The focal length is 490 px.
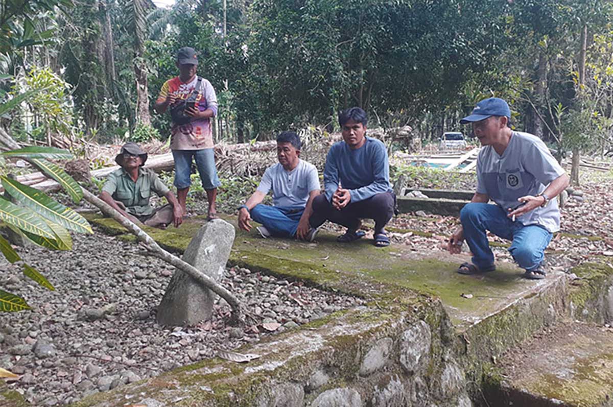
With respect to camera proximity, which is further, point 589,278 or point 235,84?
point 235,84

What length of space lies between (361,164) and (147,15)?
79.8ft

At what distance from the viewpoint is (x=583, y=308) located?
3.29 meters

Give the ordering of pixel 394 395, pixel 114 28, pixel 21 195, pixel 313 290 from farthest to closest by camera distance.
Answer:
pixel 114 28 > pixel 313 290 > pixel 394 395 > pixel 21 195

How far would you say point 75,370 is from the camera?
1697mm

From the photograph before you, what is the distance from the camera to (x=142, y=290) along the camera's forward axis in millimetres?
2660

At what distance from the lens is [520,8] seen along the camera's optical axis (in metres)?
8.49

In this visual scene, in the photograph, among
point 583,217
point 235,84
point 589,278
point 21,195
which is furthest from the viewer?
point 235,84

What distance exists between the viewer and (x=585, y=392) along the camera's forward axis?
216 centimetres

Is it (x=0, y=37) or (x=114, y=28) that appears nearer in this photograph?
(x=0, y=37)

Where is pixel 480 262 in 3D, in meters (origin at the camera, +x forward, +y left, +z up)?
(3.22, -1.15, -0.39)

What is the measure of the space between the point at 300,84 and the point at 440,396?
7.90 meters

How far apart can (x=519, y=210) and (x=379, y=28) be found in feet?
22.3

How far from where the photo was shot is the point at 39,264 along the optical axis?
10.4ft

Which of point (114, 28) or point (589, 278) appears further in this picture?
point (114, 28)

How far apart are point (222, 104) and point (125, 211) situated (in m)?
9.90

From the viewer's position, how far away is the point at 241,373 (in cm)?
153

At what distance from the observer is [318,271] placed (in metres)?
2.84

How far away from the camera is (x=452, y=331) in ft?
7.58

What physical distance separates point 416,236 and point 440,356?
2646mm

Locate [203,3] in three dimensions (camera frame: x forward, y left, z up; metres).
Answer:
(19.34, 4.08, 7.91)

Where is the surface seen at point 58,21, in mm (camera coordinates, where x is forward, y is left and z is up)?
(19797, 10023, 7370)

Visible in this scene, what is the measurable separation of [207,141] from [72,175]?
9.03 ft
